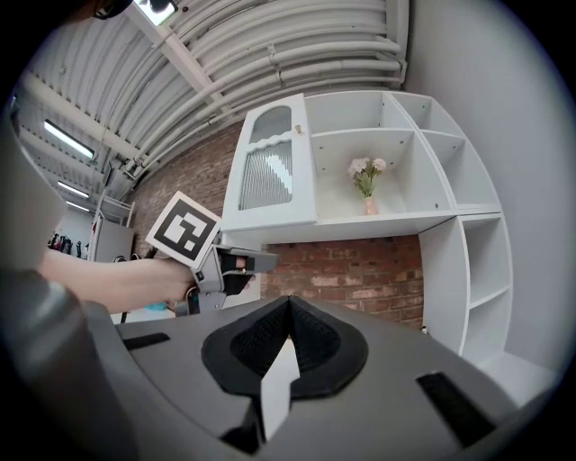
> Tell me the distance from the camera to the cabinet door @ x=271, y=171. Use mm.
I'd estimate 415 mm.
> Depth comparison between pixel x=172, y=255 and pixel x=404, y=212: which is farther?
Pixel x=404, y=212.
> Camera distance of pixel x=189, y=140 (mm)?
Around 1308 mm.
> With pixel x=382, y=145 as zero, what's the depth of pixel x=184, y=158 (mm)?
909 mm behind.
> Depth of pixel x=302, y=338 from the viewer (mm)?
Estimated at 83 mm.
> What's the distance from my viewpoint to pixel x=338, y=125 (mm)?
It's roughly 622 mm from the lens.
